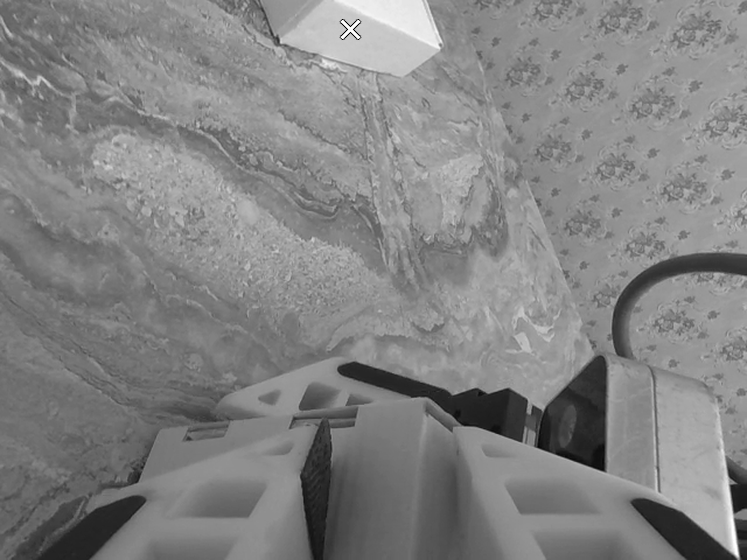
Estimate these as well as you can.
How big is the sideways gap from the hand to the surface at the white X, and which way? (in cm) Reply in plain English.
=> 2.1 centimeters left.
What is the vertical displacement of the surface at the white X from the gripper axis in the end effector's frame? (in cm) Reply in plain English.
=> The surface at the white X is 9.0 centimeters up.
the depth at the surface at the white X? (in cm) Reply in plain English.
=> I'd estimate 27.6 centimeters.
